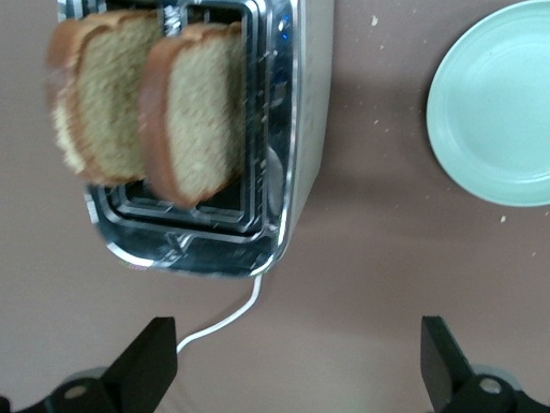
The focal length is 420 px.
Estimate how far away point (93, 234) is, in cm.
54.4
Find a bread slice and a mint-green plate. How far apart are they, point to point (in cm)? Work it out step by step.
Bread slice: pixel (190, 92), depth ≈ 23.6 cm
Mint-green plate: pixel (540, 93), depth ≈ 40.4 cm
Difference in the image plane ≈ 28.8 cm
Depth difference = 40.4 − 23.6 = 16.8 cm
Distance = √(difference in the image plane² + depth difference²) = √(28.8² + 16.8²) = 33.3 cm
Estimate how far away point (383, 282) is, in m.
0.511
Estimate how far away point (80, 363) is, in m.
0.631
